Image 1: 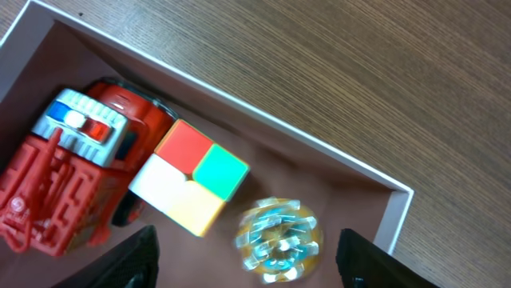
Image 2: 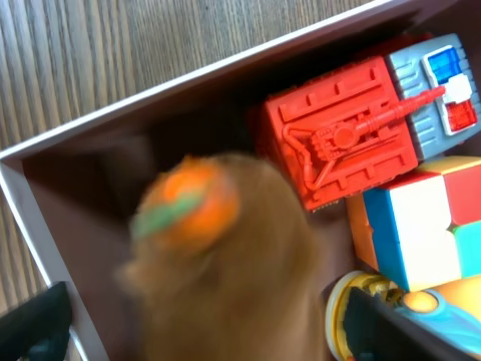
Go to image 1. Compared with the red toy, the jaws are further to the right in the image.
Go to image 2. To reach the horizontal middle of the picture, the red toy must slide left.
